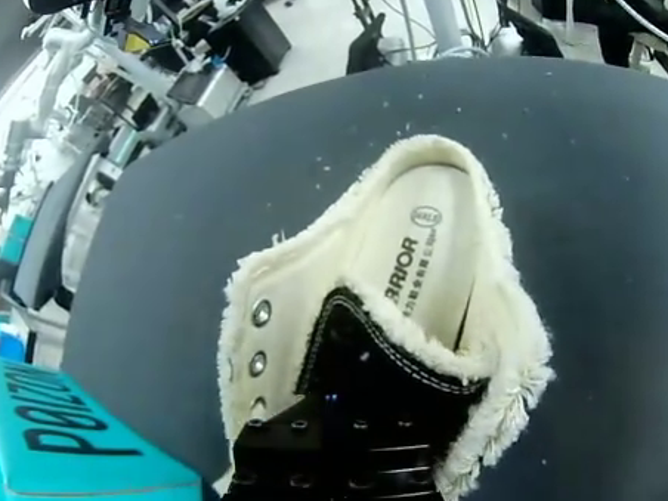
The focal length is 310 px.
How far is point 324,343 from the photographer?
0.108 meters

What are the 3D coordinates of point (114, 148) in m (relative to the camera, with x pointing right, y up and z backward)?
(-2.079, 1.040, -2.346)

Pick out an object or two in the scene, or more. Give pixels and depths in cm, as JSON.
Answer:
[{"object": "shoe", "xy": [250, 364], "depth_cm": 9.7}, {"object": "insole", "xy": [438, 251], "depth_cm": 14.4}, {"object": "black tongue", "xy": [373, 364], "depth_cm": 10.1}]

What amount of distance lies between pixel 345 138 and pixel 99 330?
1.225 feet

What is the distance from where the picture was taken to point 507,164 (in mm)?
183

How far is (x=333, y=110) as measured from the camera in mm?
276

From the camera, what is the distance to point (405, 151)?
0.160m

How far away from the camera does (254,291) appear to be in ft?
0.324

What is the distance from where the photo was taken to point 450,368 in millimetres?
92

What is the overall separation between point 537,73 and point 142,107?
2419 mm

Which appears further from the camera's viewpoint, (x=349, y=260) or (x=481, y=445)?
(x=349, y=260)

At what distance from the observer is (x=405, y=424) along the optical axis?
7.9 centimetres

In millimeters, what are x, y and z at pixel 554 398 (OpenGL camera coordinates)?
(116, -73, -119)

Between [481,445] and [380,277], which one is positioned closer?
[481,445]

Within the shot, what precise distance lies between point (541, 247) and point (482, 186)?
65 millimetres

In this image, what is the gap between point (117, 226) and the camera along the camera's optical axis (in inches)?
15.53

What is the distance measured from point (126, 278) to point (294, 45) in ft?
7.781

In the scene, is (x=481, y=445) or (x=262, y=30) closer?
(x=481, y=445)
